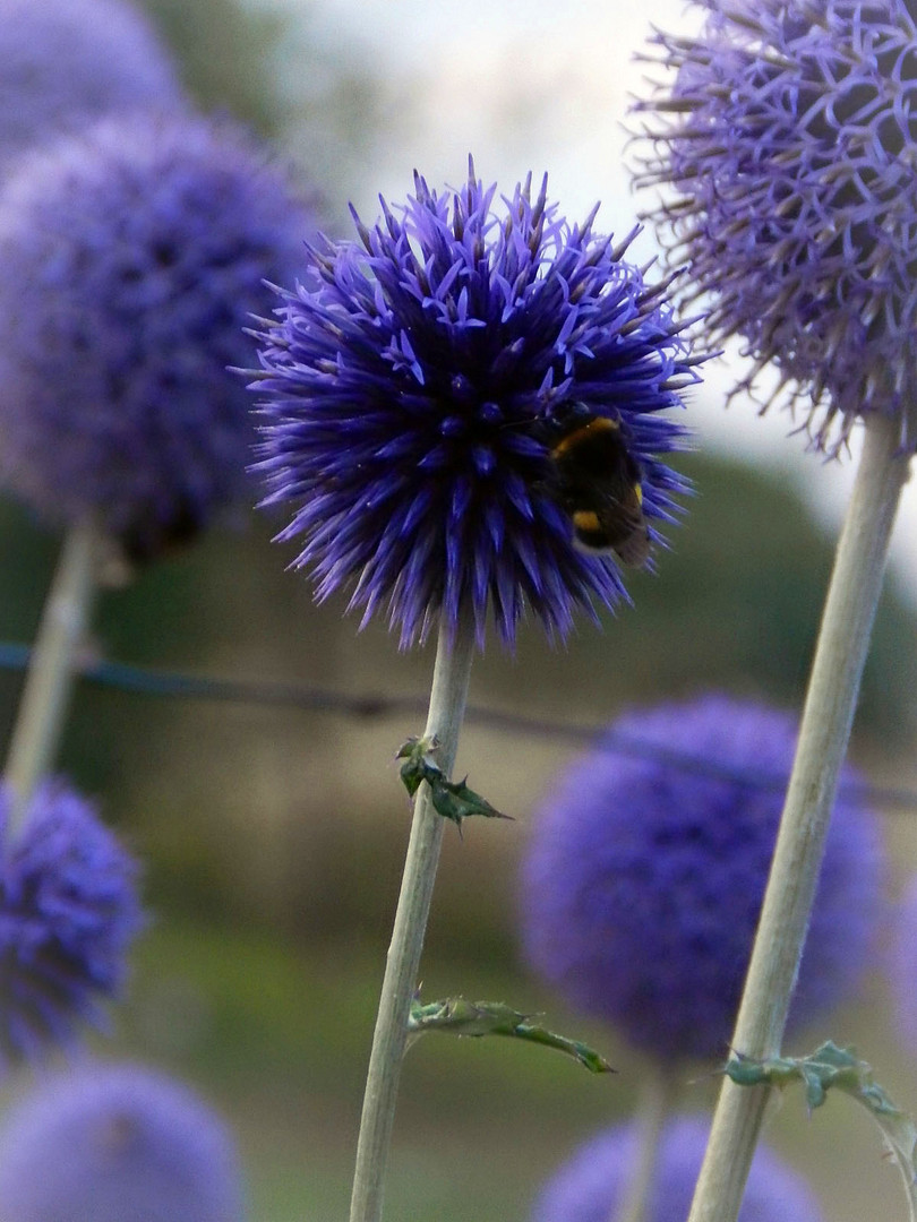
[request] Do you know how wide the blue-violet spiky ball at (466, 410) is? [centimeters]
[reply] Roughly 4.5 centimeters.
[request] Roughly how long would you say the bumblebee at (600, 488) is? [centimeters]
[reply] Roughly 1.6 centimeters.
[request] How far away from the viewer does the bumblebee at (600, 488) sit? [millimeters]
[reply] Maybe 196 millimeters.
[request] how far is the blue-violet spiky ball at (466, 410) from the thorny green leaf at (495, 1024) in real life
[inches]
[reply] 2.4 inches or so.
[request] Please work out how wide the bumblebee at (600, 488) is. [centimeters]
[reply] Somewhere near 0.8 centimeters.
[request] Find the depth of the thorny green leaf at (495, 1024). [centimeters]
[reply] Close to 19.2 centimeters.
